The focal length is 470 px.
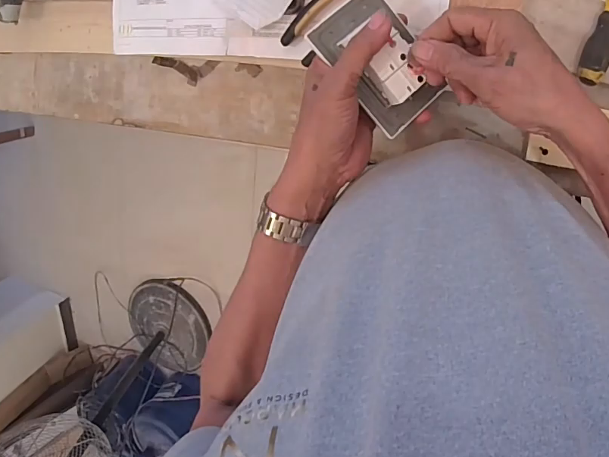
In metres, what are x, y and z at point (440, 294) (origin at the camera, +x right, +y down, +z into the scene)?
(0.076, 0.038, 0.255)

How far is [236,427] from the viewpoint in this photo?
24.8cm

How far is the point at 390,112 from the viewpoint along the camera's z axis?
397mm

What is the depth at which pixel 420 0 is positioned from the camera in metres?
0.421

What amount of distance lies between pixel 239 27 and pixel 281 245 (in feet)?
0.866

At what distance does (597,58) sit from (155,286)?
178.3cm

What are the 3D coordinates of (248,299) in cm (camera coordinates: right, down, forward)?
(-5.1, 6.1, 40.8)

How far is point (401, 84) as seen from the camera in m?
0.369

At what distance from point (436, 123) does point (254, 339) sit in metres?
0.320

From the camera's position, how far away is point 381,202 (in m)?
0.342

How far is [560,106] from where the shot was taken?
0.274m

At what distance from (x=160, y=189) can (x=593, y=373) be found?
1831 millimetres

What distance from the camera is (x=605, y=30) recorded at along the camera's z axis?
367 mm

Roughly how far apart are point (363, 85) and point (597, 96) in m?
0.289

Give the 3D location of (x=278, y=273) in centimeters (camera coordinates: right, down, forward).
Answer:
(-2.3, 3.9, 40.2)

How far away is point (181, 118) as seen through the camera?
630 millimetres

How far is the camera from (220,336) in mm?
424
